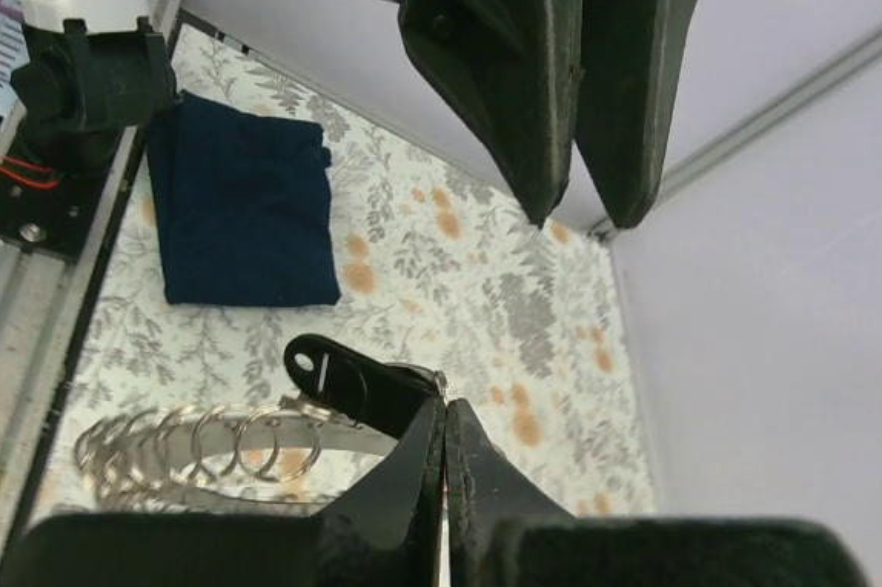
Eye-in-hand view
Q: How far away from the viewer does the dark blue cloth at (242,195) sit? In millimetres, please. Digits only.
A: 563
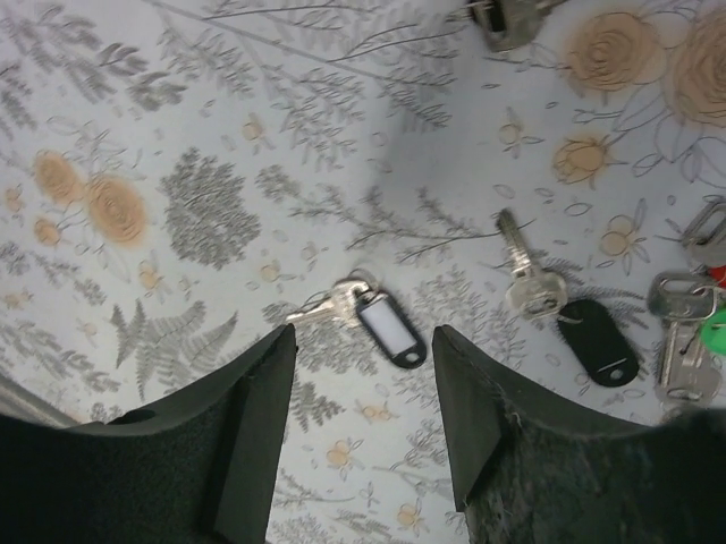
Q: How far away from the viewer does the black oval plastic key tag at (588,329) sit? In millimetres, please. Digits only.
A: 198
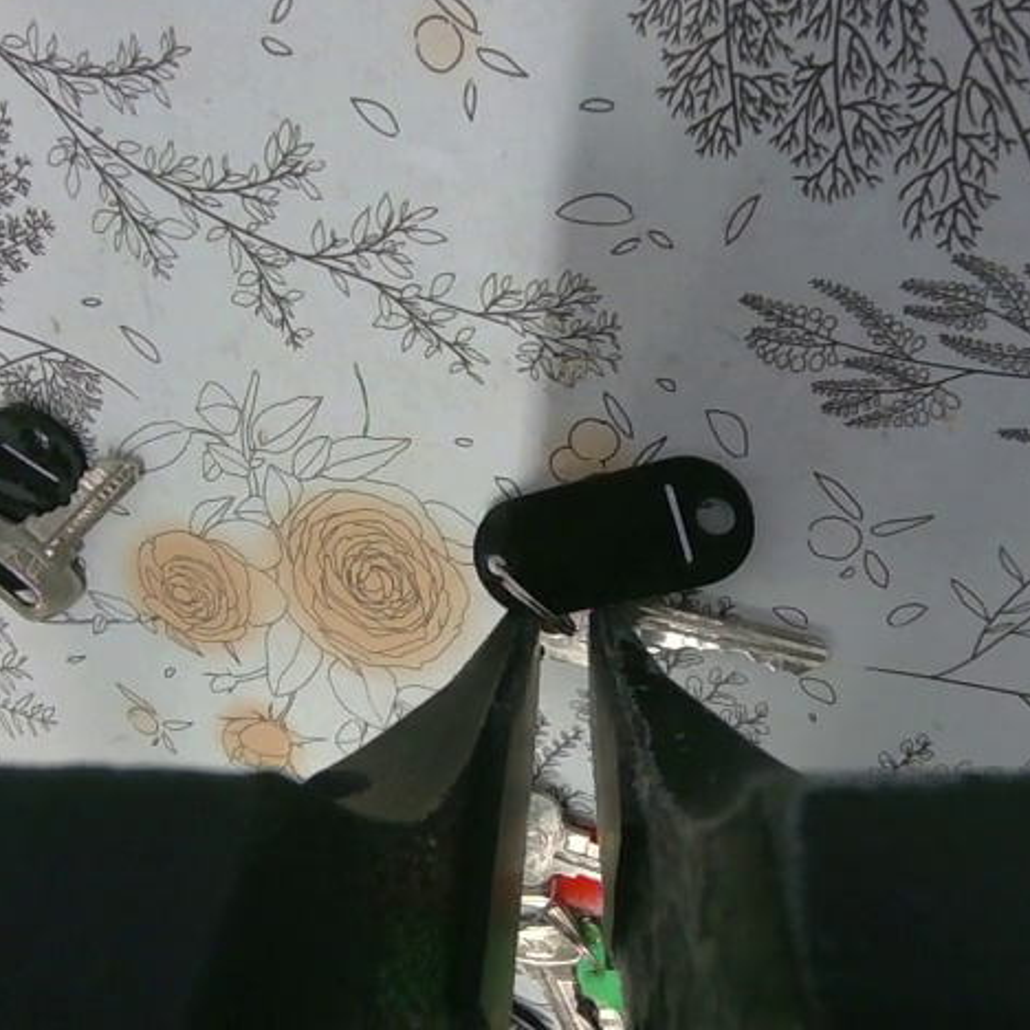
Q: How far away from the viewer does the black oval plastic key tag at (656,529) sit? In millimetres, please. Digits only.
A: 139
